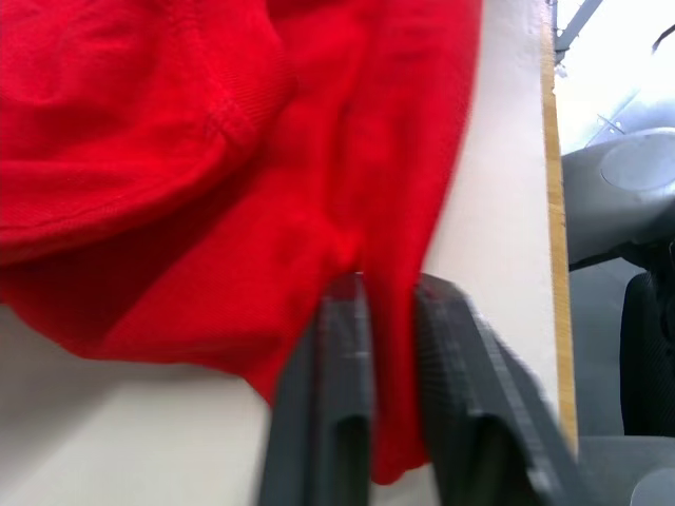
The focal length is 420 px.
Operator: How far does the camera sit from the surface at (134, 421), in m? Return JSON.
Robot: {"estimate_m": 0.095}
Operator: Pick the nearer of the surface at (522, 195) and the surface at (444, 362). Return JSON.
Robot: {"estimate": "surface at (444, 362)"}
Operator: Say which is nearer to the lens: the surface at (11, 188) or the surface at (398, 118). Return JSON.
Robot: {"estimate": "surface at (11, 188)"}
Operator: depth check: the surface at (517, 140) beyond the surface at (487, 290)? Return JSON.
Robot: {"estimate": true}
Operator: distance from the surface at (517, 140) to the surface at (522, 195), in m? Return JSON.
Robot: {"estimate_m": 0.022}
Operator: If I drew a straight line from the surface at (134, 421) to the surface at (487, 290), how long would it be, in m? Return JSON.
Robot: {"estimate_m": 0.095}
